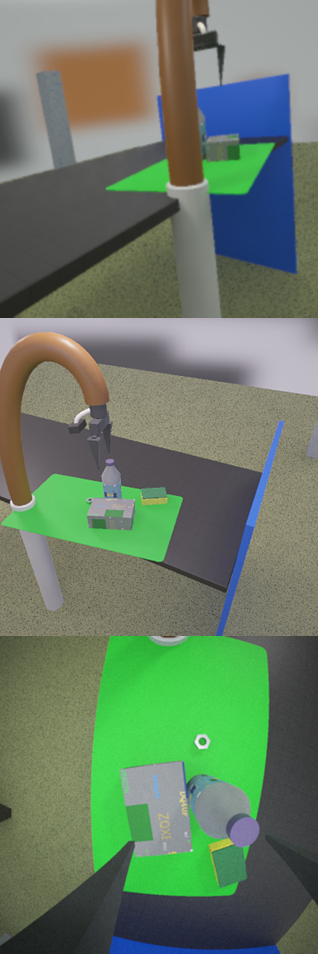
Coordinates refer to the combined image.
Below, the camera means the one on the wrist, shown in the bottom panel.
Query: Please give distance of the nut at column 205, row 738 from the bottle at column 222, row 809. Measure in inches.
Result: 7.2
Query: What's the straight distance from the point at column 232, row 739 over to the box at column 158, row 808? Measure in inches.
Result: 7.7
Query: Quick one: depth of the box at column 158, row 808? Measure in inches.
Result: 11.8
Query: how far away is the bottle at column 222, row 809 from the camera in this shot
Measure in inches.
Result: 7.3
